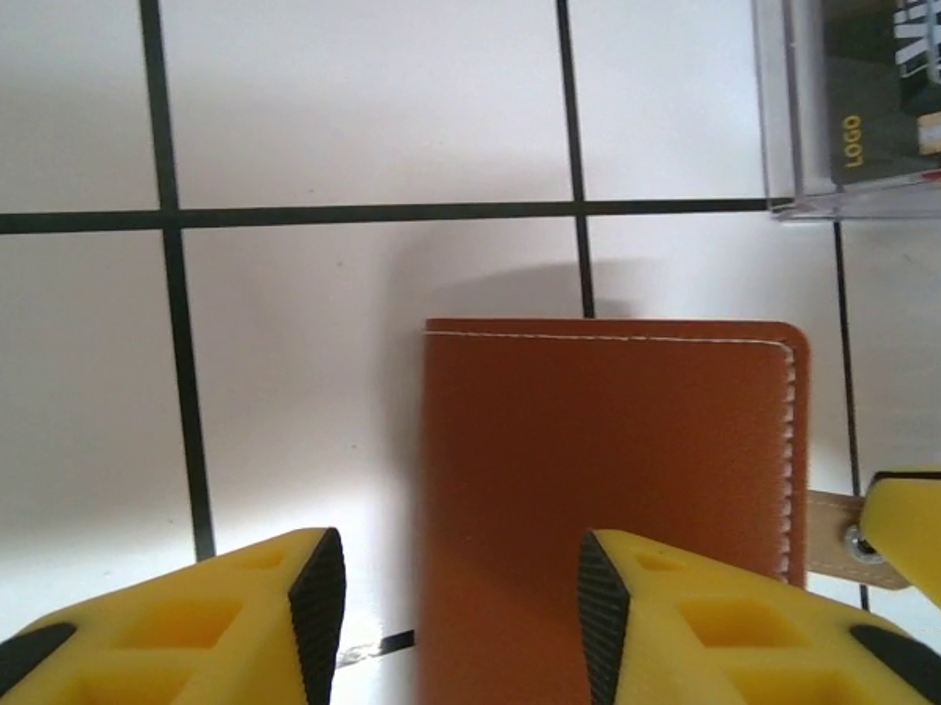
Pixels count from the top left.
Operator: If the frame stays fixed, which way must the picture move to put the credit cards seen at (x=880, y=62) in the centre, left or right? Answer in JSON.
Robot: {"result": "left"}
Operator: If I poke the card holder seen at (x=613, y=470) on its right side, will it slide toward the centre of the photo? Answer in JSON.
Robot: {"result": "yes"}
